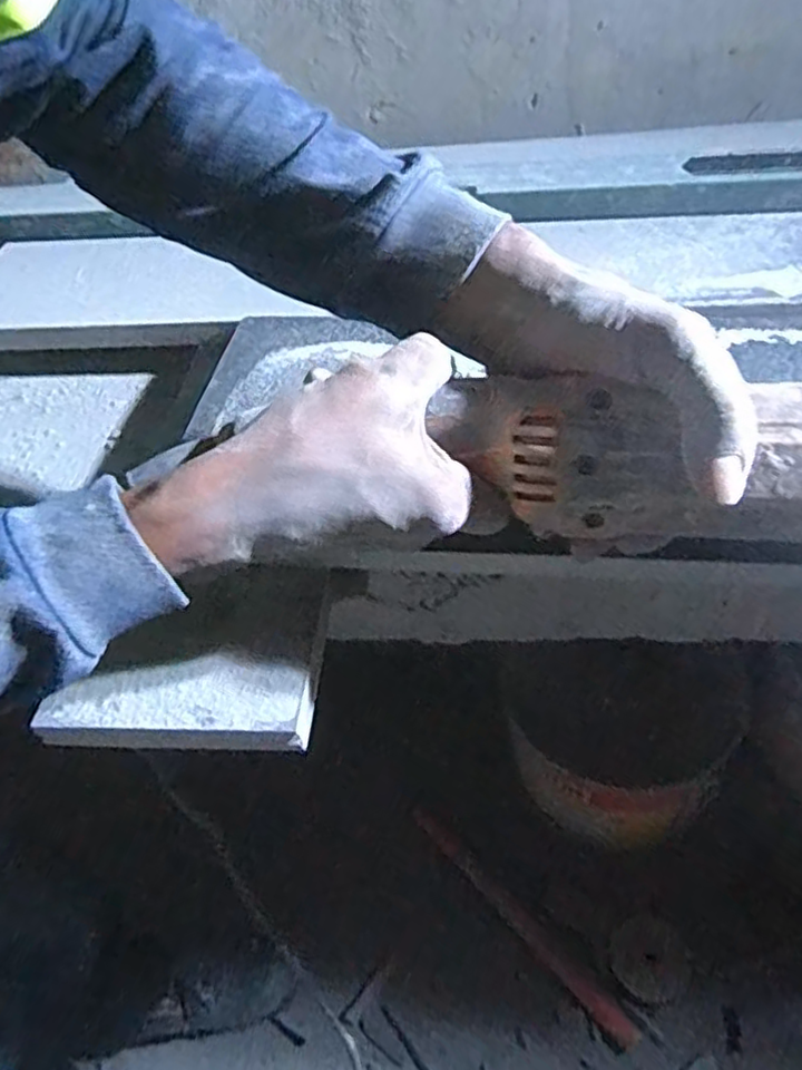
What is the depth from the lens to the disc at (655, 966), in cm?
90.5
